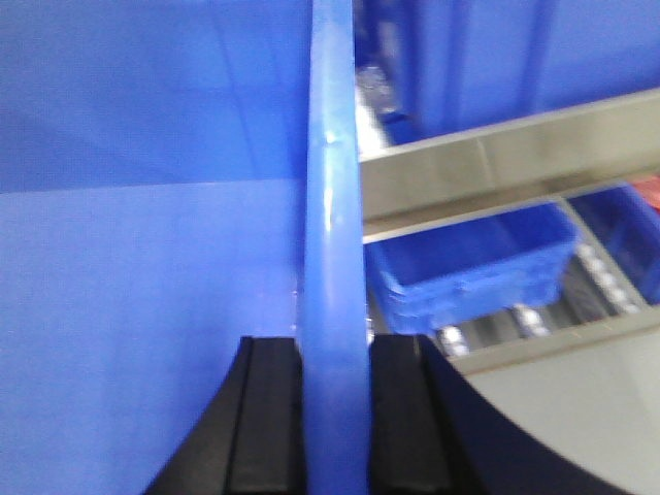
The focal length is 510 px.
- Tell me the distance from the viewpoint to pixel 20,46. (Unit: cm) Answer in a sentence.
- The distance between the camera and pixel 20,46 comes out to 26.2 centimeters.
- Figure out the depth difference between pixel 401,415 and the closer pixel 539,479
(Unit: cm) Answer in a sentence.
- The front-to-back separation from pixel 539,479 back to pixel 401,415 is 2.1 centimeters.
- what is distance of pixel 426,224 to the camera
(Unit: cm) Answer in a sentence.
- The camera is separated from pixel 426,224 by 44.8 centimeters.
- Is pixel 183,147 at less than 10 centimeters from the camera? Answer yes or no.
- No.
